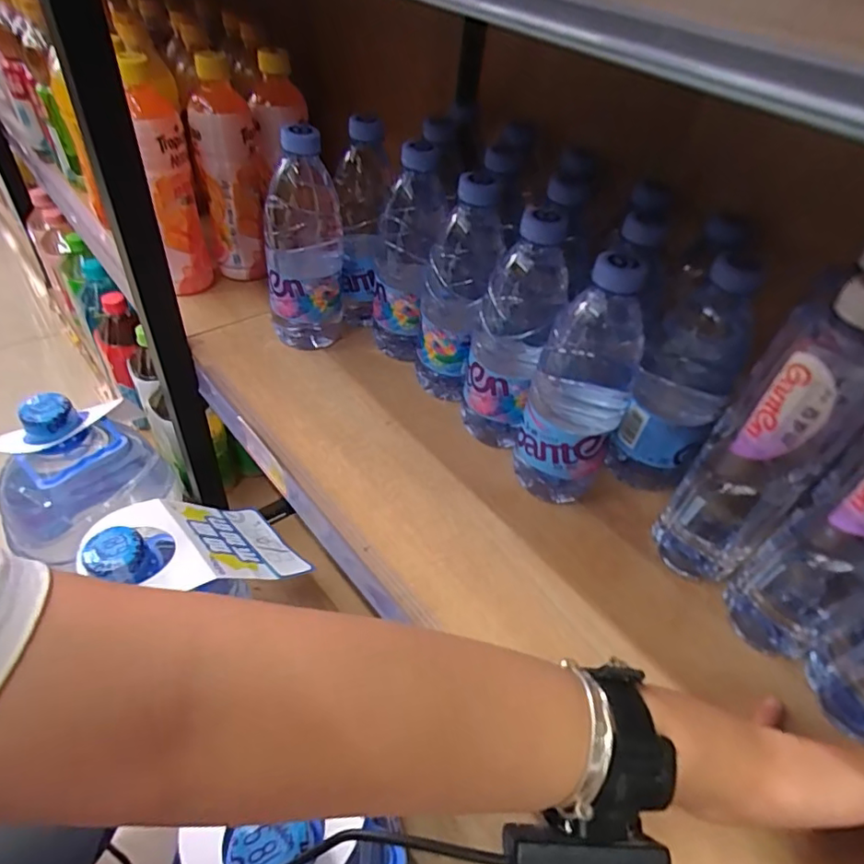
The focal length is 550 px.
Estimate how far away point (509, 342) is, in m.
0.407
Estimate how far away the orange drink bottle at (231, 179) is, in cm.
57.9
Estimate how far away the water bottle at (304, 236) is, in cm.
50.8
